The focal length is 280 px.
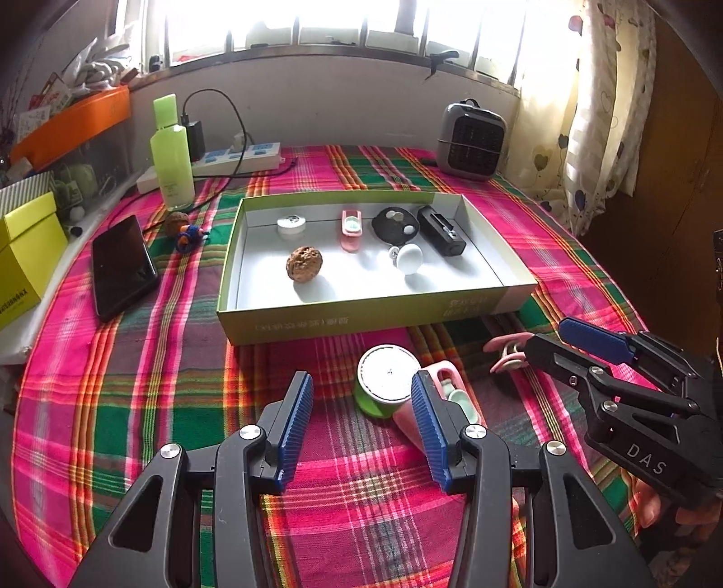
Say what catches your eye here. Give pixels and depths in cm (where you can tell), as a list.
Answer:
- white floor (461,273): 24.6 cm
- white round knob (409,258): 22.3 cm
- round white-faced green-bodied container (387,379): 13.8 cm
- black rectangular block (441,229): 25.7 cm
- pink-and-mint plastic clip (448,392)
- brown wrinkled walnut (304,263): 20.3 cm

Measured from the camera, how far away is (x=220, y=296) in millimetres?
156

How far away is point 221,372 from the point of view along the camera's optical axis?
0.162 m

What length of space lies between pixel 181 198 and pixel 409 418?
356 millimetres

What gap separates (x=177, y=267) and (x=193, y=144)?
0.845ft

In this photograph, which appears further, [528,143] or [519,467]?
[528,143]

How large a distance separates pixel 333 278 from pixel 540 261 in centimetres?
25.1

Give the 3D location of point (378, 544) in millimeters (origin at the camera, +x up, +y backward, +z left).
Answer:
(-123, -105, -9)

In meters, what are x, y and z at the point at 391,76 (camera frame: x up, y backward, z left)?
(0.500, -0.448, -0.064)

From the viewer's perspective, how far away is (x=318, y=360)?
17.6cm

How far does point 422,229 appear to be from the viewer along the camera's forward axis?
0.902 feet

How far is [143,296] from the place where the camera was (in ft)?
0.632

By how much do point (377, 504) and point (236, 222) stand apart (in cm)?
22.8

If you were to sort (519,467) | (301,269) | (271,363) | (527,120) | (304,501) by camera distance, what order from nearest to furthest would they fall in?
(519,467)
(304,501)
(271,363)
(301,269)
(527,120)

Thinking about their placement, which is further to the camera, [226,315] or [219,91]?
[219,91]

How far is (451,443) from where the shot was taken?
73 millimetres

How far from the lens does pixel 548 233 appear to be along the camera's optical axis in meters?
0.344

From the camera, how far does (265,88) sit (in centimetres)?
41.3
